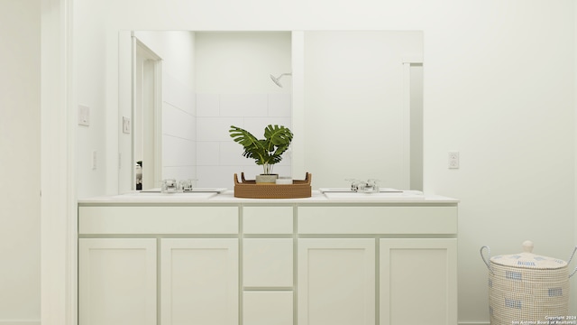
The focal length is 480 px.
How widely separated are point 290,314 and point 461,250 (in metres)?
1.08

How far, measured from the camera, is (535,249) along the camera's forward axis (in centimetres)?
271

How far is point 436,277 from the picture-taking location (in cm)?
230

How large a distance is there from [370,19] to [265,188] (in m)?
1.17

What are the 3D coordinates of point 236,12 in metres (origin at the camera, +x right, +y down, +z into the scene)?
(-0.29, -0.85, 2.72)

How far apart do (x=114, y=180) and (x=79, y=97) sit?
1.78ft

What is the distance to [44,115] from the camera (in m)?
2.21

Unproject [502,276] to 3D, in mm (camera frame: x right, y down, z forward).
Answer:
(1053, 561, 2354)

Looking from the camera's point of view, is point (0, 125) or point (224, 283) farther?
point (0, 125)

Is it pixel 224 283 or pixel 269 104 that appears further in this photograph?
pixel 269 104

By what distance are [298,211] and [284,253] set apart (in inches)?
8.3

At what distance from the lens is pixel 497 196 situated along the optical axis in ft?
8.84

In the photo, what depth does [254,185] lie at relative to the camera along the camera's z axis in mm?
2361

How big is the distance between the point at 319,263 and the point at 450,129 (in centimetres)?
109

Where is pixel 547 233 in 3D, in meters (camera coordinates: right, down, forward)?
(1.46, 0.40, 2.70)

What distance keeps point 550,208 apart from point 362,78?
128 cm

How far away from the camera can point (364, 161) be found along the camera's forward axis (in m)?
2.71

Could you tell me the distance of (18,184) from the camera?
2840 millimetres

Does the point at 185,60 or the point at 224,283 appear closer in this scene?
the point at 224,283

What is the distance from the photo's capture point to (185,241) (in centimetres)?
229

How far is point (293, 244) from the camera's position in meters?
2.29
